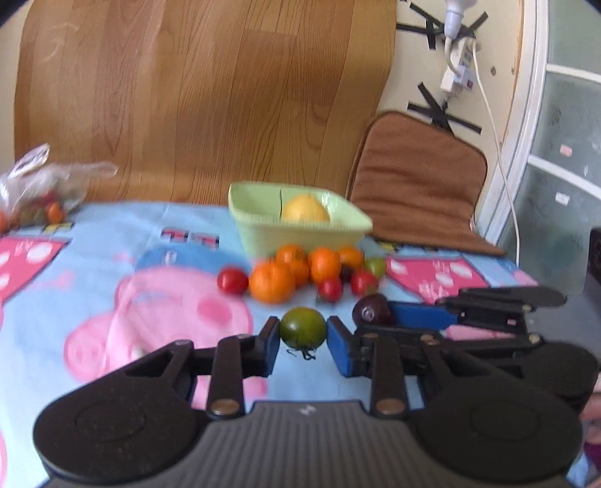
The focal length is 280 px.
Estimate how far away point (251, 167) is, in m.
0.488
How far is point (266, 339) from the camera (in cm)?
11.7
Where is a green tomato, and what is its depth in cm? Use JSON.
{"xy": [376, 266], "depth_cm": 31.4}
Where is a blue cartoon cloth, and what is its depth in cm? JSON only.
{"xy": [97, 292], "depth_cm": 20.5}
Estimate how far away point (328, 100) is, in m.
0.439
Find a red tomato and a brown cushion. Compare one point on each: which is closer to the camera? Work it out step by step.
Red tomato: at (232, 280), depth ≈ 24.1 cm
Brown cushion: at (416, 178), depth ≈ 55.1 cm
Compare the depths: 24.1 < 55.1
Answer: red tomato
